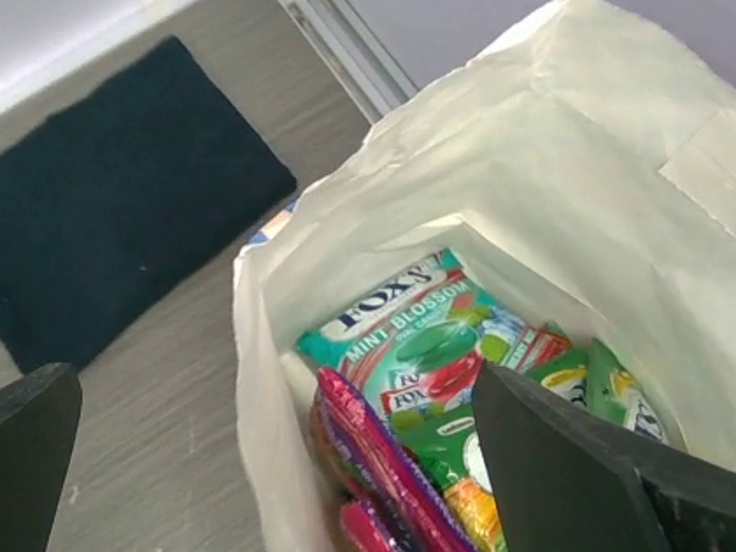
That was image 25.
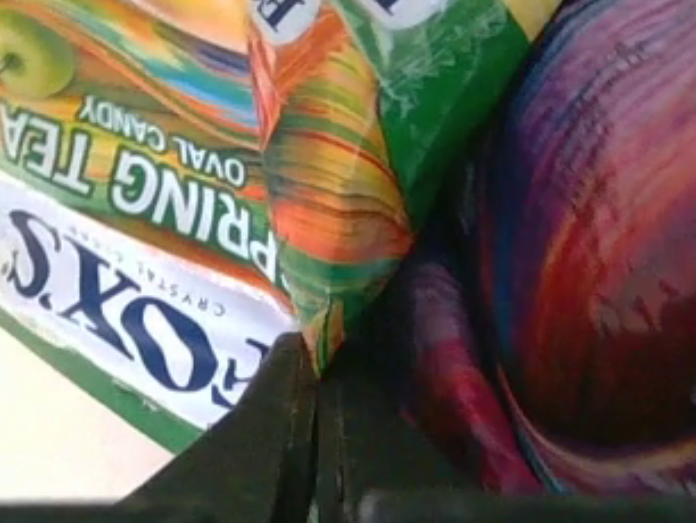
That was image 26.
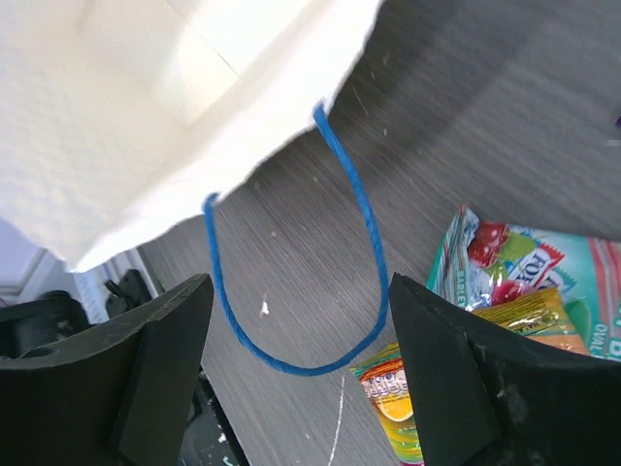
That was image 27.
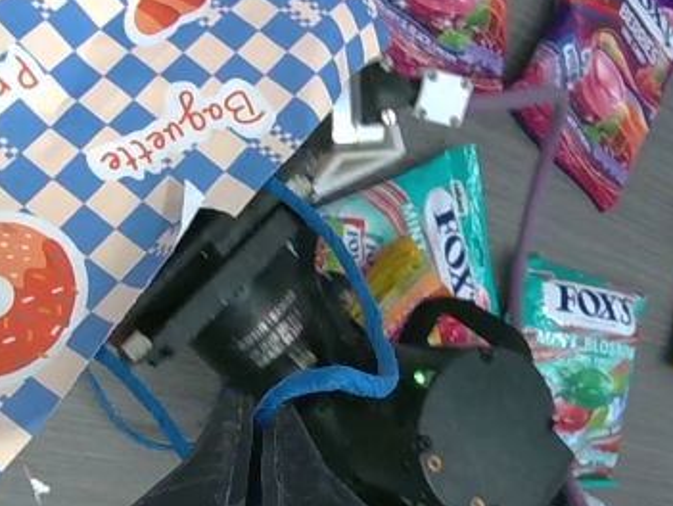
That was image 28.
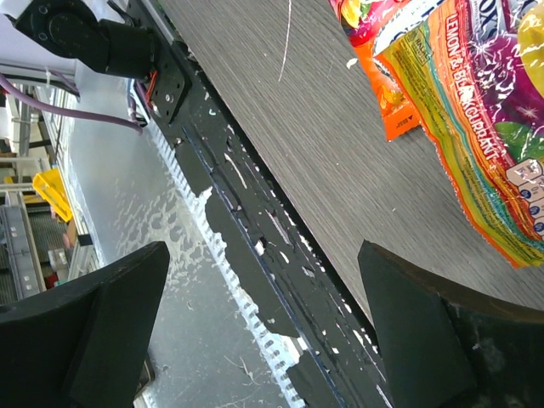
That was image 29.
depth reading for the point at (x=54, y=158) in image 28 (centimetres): 21
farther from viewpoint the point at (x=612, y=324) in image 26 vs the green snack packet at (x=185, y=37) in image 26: green snack packet at (x=185, y=37) in image 26
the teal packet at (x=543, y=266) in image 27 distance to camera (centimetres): 21
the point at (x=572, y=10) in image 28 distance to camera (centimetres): 54
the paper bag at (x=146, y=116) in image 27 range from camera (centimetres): 39
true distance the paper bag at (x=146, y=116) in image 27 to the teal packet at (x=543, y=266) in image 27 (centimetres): 37
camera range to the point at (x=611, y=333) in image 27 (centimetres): 19
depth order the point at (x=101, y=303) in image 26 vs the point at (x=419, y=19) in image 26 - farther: point at (x=101, y=303) in image 26
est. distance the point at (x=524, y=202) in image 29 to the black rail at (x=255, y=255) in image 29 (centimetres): 23
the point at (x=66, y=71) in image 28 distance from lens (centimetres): 22
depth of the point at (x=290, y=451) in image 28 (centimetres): 11
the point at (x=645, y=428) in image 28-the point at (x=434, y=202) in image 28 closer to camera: point at (x=434, y=202) in image 28
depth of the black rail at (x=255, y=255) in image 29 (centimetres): 33
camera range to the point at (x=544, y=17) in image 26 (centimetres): 10
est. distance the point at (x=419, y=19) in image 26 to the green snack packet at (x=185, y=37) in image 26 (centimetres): 3
